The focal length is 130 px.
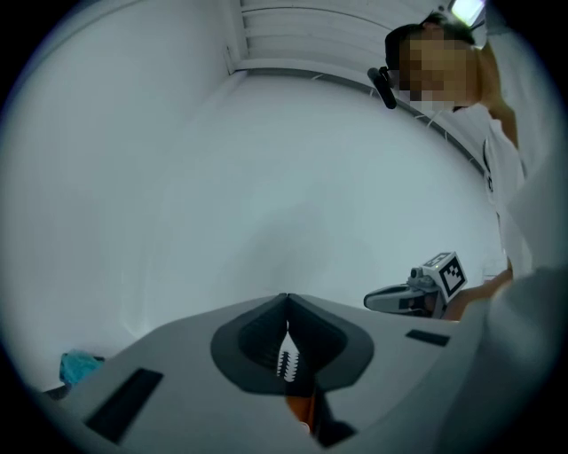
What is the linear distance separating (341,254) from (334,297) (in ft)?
0.66

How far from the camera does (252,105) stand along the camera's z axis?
2.501 feet

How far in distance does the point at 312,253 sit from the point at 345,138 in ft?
2.41

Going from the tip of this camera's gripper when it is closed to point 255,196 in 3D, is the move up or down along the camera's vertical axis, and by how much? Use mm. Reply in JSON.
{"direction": "up", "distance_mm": 200}

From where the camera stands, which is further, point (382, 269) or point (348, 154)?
point (348, 154)

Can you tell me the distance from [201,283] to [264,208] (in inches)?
18.35

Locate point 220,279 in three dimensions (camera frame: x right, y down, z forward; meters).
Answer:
(-0.289, 0.242, 0.552)

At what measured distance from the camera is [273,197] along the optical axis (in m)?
0.63

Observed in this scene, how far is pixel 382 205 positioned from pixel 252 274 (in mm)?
753

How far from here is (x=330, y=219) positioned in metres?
0.61

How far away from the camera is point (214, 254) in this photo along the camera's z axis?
1.878ft

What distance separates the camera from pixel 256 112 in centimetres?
74.7

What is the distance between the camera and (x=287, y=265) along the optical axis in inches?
22.43

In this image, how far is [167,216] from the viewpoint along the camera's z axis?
0.60 m

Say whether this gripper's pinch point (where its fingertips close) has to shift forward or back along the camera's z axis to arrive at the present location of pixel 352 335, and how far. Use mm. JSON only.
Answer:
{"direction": "back", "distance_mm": 62}

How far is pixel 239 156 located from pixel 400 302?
2.776ft

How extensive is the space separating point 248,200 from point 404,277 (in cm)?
92.1

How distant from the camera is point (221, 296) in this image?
0.54 meters

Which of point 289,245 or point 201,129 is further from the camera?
point 201,129

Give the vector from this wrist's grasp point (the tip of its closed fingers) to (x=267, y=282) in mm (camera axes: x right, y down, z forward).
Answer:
(-80, 190, 445)

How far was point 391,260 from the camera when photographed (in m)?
0.58

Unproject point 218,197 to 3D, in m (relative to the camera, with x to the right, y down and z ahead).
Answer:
(-0.327, -0.148, 0.623)

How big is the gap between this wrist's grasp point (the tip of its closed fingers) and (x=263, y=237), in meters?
0.49

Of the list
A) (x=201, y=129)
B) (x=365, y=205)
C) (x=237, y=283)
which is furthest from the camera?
(x=201, y=129)

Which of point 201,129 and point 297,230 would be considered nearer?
point 297,230

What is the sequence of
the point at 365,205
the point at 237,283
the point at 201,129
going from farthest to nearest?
1. the point at 201,129
2. the point at 365,205
3. the point at 237,283

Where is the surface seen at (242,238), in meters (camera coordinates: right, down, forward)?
(-0.188, 0.052, 0.589)
